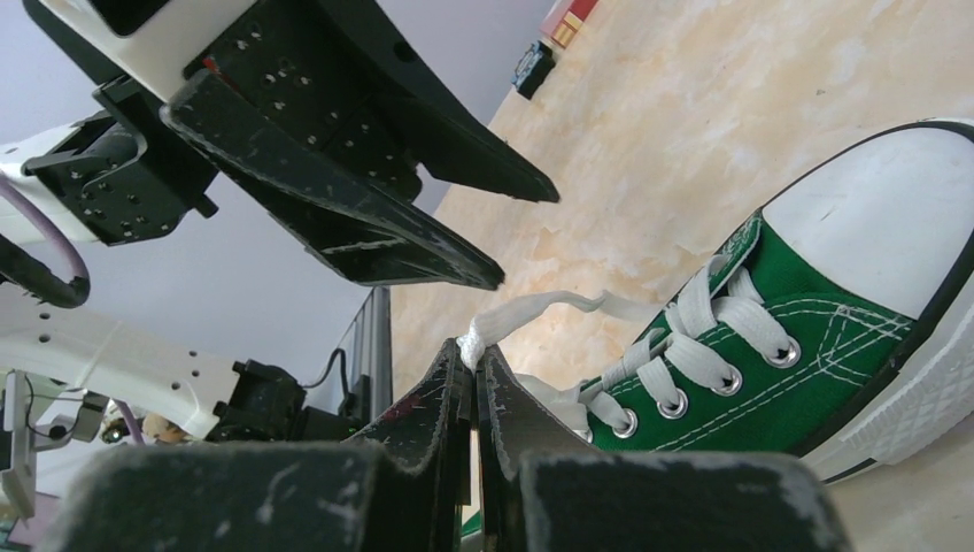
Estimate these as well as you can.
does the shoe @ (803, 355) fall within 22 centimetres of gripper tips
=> yes
